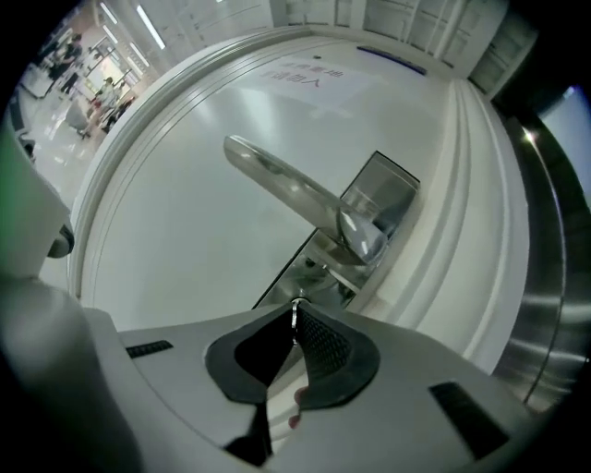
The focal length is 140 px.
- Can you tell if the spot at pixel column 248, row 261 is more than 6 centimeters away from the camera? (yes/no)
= Yes.
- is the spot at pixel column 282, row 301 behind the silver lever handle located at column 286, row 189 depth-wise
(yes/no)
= Yes.
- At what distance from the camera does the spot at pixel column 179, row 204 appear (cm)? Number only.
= 16.7
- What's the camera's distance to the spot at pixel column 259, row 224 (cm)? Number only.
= 14.8
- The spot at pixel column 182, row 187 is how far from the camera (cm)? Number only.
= 17.3
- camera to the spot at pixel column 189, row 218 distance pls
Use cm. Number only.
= 16.0
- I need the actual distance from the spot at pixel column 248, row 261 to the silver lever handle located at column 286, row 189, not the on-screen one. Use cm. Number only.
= 9.3
